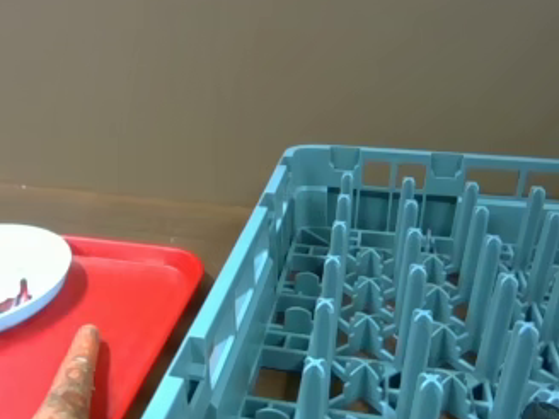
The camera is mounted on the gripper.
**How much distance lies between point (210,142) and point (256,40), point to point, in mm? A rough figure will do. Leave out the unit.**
127

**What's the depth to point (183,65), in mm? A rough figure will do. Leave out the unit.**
610

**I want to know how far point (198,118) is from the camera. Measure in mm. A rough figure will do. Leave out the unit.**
631

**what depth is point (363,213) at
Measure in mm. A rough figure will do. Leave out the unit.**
562

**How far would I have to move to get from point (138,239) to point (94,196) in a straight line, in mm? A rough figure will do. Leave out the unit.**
143

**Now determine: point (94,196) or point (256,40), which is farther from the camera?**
point (94,196)

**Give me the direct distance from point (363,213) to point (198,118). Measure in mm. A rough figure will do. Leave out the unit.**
219

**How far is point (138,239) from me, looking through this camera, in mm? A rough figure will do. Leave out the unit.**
573

